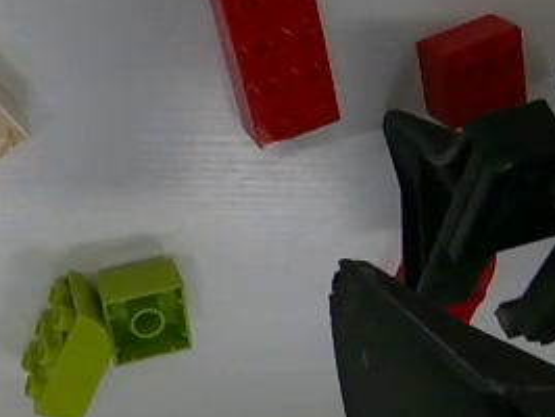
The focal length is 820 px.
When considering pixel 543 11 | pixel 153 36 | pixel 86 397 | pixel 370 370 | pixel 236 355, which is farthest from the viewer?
pixel 236 355

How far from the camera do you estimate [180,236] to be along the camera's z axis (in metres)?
0.323

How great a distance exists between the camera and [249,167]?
1.048ft

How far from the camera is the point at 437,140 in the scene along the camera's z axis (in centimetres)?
27.6

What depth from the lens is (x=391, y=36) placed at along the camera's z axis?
31.5cm

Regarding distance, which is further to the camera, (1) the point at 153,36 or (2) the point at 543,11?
(2) the point at 543,11

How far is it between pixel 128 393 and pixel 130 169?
10.6 cm

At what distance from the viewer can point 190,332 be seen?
1.048 feet

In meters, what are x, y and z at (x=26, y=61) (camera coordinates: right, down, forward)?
(-0.085, -0.050, 0.269)

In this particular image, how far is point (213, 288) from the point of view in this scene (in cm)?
34.0

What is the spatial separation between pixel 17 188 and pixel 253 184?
9.1 cm

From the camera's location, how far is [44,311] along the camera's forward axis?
1.028ft

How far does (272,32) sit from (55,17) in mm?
73

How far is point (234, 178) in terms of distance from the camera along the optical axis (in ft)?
1.048

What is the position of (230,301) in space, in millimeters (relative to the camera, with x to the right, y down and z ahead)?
(-20, 39, 347)

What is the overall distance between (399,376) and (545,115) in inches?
5.00

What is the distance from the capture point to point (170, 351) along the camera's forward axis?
1.043 ft

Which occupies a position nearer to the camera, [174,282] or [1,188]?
[1,188]

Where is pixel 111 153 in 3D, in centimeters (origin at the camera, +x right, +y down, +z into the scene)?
(-6.1, -2.0, 29.6)

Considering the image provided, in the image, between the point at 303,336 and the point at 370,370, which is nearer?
the point at 370,370

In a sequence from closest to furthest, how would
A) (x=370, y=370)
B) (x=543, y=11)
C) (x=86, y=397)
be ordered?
(x=370, y=370) → (x=86, y=397) → (x=543, y=11)

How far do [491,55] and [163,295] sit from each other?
14.9 centimetres

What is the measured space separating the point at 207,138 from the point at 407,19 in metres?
0.086
